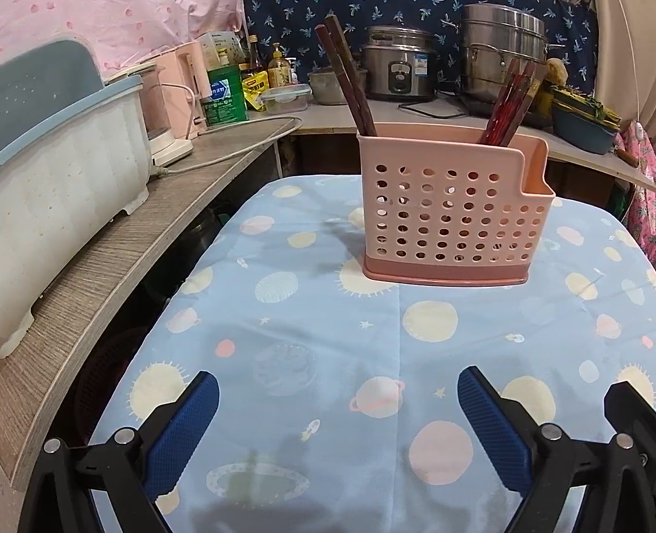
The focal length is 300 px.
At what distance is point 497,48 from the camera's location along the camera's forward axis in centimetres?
55.8

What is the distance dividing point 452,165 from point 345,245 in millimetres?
168

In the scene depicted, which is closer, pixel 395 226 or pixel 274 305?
pixel 395 226

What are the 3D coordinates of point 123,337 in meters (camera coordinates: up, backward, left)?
(-0.127, -0.458, 0.385)

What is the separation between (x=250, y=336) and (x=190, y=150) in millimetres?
435

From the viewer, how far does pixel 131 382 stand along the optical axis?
0.231 m

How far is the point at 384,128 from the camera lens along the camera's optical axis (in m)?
0.260

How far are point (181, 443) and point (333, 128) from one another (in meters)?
0.680

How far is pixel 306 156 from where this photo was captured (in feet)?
2.675

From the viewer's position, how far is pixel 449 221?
0.810ft

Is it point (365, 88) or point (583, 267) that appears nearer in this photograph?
point (583, 267)

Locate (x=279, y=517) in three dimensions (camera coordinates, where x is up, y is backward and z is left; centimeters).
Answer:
(-16.4, -14.5, 3.3)

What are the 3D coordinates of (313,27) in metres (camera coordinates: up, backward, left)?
(0.966, -0.931, 0.065)

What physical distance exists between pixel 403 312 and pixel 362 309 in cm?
3.8

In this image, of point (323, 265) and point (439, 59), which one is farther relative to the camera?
point (439, 59)

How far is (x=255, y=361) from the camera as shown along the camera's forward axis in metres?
0.244

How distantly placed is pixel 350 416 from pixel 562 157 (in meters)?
0.742

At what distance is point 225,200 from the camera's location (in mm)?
612

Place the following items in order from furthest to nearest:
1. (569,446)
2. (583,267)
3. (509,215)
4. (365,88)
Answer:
(365,88)
(583,267)
(509,215)
(569,446)

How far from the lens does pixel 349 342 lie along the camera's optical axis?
0.249 metres

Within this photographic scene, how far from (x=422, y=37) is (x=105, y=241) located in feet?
3.188

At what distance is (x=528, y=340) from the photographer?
8.75 inches

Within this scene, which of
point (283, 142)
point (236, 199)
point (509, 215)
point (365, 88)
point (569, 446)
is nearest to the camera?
point (569, 446)
